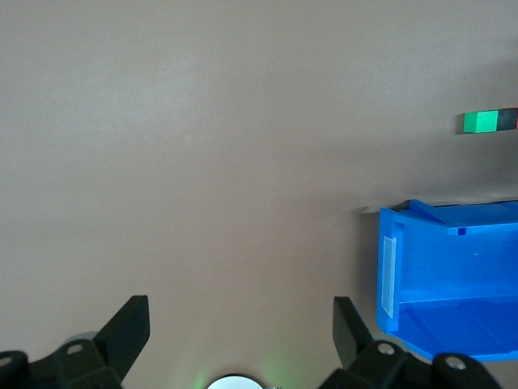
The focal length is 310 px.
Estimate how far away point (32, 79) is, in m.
0.541
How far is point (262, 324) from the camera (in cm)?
65.7
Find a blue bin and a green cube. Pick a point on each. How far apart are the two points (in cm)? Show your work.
Blue bin: at (448, 257), depth ≈ 62.3 cm
Green cube: at (477, 121), depth ≈ 53.6 cm
Difference across the image ≈ 25.0 cm
Depth difference = 62.3 − 53.6 = 8.7 cm
Distance = √(difference across the image² + depth difference²) = √(25.0² + 8.7²) = 26.5 cm
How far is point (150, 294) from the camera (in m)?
0.640
